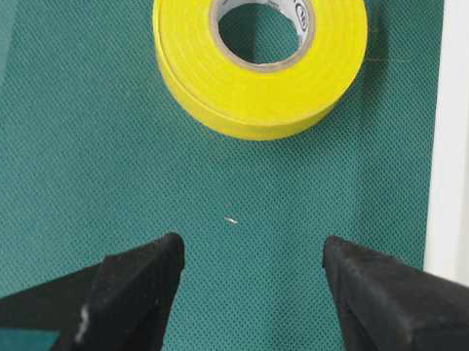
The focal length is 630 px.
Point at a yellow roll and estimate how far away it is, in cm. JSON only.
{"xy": [248, 101], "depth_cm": 21.1}
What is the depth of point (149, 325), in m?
0.131
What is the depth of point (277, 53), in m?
0.235
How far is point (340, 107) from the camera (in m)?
0.234
